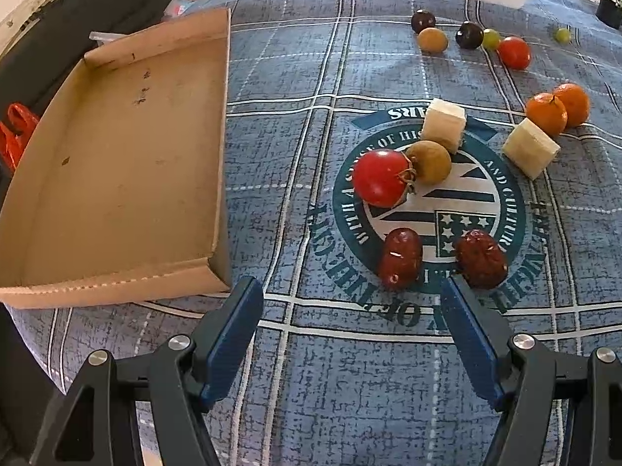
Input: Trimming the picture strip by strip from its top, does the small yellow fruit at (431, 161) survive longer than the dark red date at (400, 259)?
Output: No.
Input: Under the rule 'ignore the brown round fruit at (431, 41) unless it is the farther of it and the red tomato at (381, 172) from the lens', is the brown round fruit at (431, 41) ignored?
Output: No.
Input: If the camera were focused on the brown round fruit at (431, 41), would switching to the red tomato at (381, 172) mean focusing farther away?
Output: No.
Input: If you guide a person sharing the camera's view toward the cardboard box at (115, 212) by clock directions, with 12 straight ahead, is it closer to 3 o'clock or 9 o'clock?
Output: 9 o'clock.
